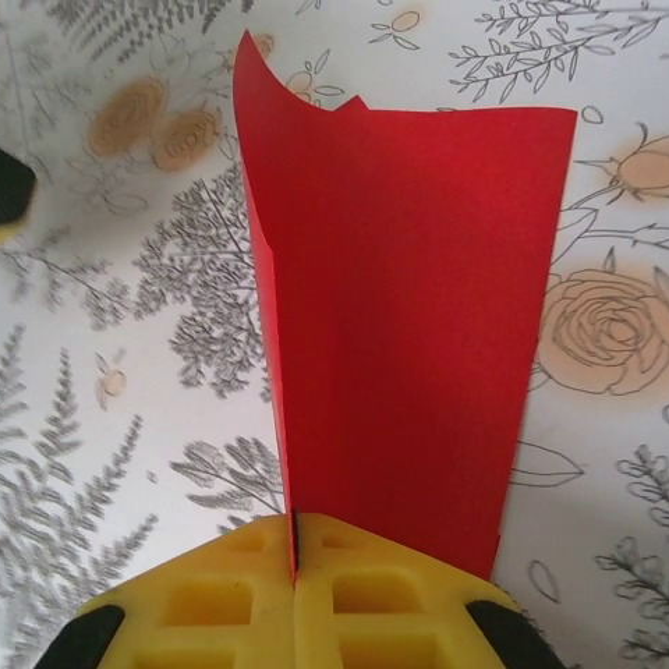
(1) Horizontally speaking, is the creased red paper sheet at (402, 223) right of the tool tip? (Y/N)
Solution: Y
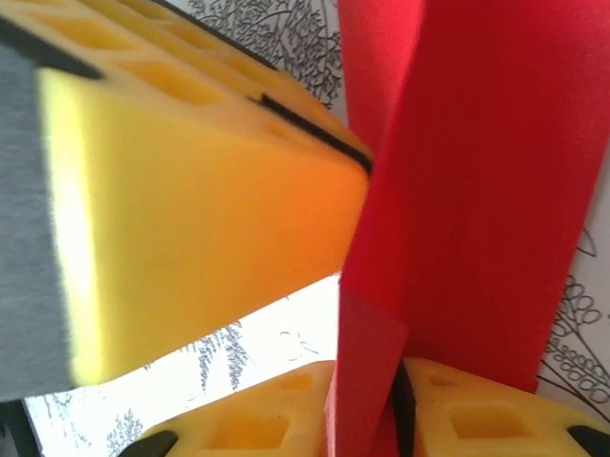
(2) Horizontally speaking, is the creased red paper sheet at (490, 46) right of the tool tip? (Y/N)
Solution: Y
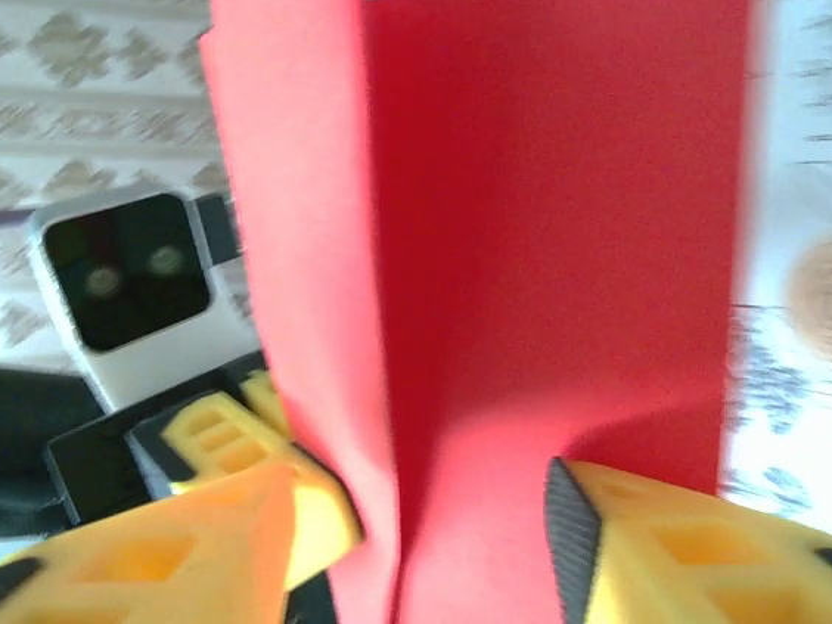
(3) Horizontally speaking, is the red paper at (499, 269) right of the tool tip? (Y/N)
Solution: Y
